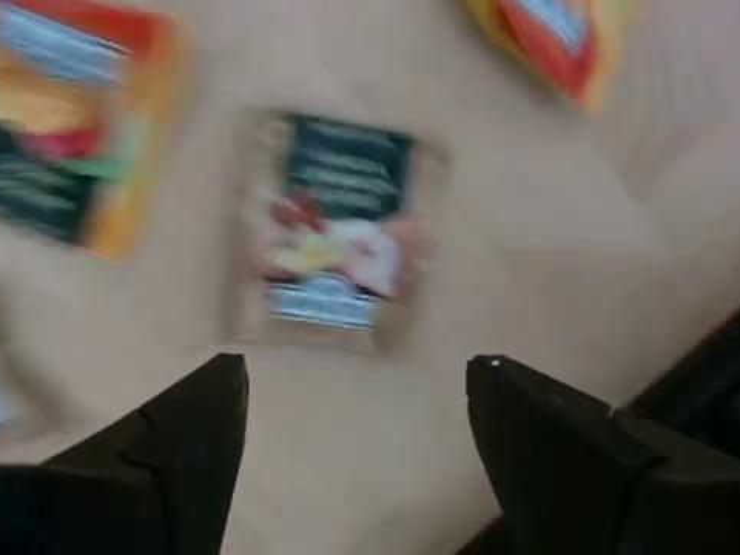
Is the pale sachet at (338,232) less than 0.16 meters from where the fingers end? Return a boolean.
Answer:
True
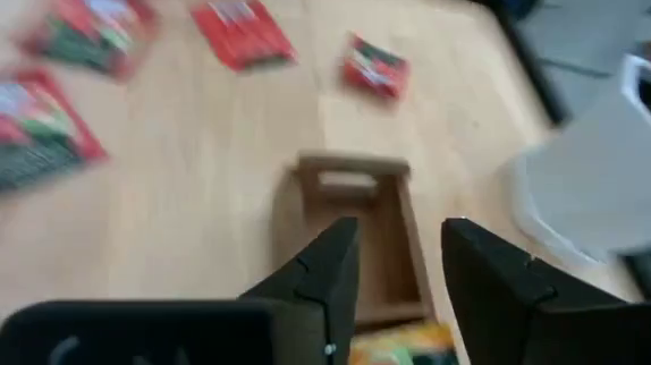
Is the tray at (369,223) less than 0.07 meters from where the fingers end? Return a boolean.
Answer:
False
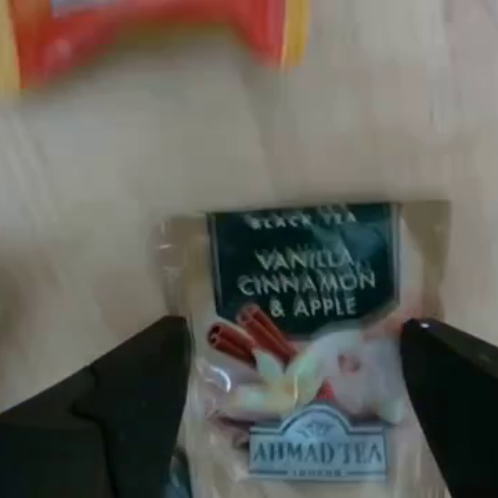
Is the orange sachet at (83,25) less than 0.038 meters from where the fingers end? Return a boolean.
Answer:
False
